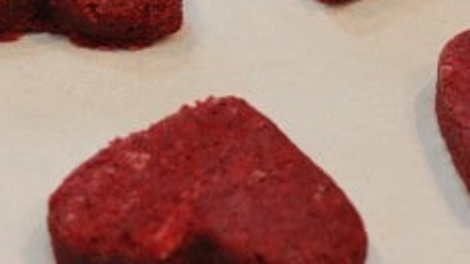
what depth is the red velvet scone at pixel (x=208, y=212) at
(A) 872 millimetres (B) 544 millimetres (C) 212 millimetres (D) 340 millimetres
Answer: (B)
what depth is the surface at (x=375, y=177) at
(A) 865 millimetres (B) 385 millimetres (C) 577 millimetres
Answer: (C)
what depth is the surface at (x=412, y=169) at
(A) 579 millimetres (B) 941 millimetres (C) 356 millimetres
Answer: (A)
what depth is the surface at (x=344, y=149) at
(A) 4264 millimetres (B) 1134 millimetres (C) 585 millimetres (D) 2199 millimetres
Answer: (C)
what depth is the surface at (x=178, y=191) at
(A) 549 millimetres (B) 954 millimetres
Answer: (A)
